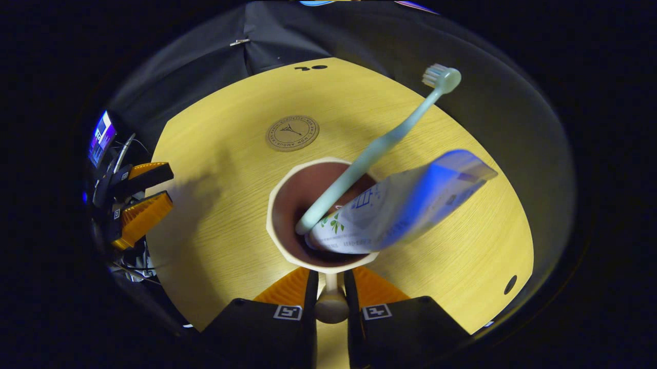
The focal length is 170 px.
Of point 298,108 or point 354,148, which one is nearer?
point 354,148

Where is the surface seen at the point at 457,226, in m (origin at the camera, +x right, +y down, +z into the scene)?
(0.176, 0.058, 0.172)

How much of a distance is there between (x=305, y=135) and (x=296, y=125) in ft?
0.116

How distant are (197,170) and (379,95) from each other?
42.8cm

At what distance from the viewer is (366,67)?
1.320ft

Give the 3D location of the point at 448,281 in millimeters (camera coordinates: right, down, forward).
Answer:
(154, 135, 138)

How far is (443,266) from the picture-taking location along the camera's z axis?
0.492 feet

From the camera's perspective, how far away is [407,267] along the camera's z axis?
0.516ft

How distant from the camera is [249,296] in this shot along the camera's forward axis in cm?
14.4

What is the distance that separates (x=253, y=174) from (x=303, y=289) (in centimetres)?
19.5

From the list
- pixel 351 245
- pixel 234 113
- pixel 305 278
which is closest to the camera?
pixel 351 245

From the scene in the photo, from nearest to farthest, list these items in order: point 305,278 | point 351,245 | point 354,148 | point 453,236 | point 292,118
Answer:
point 351,245
point 305,278
point 453,236
point 354,148
point 292,118

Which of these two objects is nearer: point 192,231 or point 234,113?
point 192,231

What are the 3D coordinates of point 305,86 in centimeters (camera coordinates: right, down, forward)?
(-6.1, -30.1, 35.0)

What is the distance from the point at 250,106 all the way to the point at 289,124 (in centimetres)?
16.5

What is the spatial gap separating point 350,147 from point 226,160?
213mm

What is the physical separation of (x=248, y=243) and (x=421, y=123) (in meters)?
0.368

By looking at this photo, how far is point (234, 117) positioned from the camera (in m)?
0.314

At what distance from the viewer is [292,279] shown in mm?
102

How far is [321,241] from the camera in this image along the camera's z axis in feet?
0.340

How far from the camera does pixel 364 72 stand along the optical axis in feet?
1.273

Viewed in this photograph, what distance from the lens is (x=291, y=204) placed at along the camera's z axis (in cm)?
11.8

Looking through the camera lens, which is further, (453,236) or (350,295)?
(453,236)
